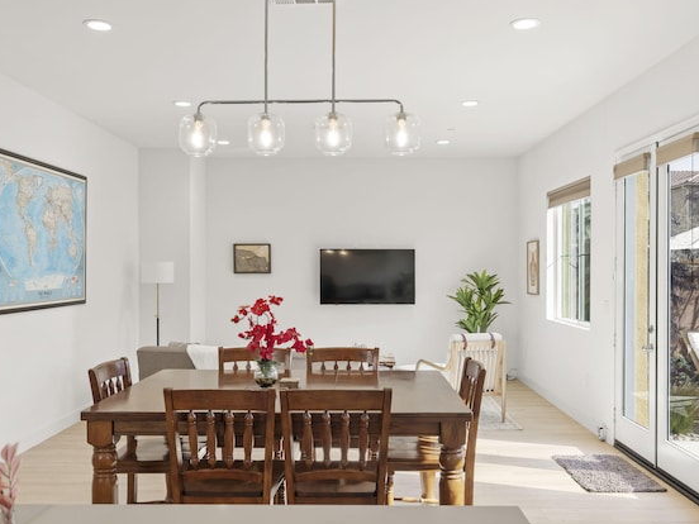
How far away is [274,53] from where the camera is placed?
4.61 metres

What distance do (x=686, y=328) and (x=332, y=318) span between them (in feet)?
16.7

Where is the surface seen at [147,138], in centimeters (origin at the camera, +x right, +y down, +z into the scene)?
(-216, -132, 757)

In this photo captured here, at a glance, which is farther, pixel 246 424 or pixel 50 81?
pixel 50 81

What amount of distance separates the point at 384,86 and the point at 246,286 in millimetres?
4229

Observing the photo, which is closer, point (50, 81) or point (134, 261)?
point (50, 81)

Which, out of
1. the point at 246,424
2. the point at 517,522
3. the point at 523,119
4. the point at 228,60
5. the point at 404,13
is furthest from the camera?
the point at 523,119

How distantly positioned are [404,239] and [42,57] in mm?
5200

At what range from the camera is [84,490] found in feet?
14.9

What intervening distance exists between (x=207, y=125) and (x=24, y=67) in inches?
93.3

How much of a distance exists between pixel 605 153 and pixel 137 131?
4.50 m

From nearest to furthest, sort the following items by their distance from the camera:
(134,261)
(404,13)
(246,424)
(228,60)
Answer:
(246,424) → (404,13) → (228,60) → (134,261)

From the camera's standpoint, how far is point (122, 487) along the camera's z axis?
4498 millimetres

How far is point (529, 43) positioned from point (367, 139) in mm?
3530

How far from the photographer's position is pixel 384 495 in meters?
2.70

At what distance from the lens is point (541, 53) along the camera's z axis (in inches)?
179

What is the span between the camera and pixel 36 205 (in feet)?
18.4

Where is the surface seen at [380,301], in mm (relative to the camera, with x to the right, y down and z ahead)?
(392, 503, 8878)

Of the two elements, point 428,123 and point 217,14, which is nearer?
point 217,14

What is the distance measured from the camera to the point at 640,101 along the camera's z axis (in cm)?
507

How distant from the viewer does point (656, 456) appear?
4786 mm

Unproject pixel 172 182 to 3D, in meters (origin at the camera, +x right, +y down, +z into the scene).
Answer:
(-2.05, -0.92, 8.18)

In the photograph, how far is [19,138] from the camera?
540 cm
